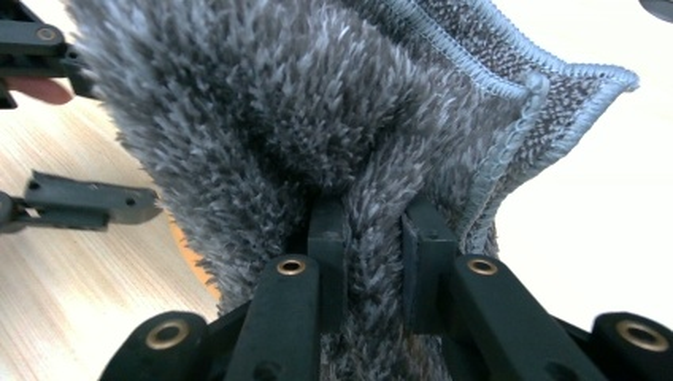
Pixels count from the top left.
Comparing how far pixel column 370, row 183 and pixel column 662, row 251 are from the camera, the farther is pixel column 662, row 251.
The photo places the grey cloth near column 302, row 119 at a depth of 8.0cm.
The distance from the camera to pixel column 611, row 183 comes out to 19.3cm.
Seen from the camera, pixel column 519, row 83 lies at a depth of 10.4cm.
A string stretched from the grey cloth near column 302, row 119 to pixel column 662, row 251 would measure 20.5cm.
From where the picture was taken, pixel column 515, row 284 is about 6.4cm away.
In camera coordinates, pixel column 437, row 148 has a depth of 9.3cm.
